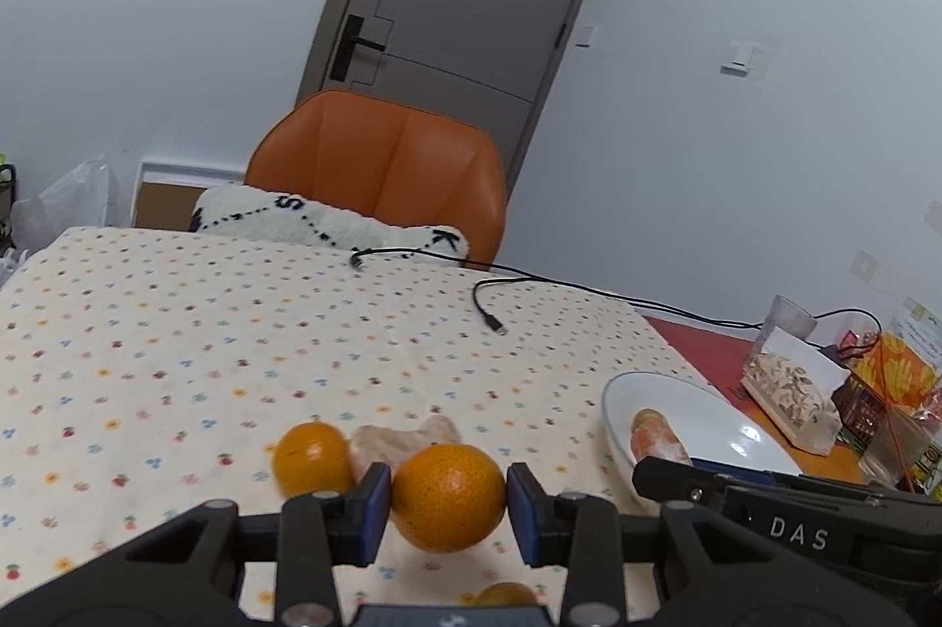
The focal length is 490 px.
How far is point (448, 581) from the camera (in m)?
0.207
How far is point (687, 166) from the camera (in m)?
1.096
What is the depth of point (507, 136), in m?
1.713
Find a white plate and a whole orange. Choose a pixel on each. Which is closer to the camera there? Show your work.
White plate: at (710, 427), depth ≈ 37.9 cm
Whole orange: at (447, 492), depth ≈ 14.2 cm
Compare the depths: 14.2 < 37.9
Closer to the camera: whole orange
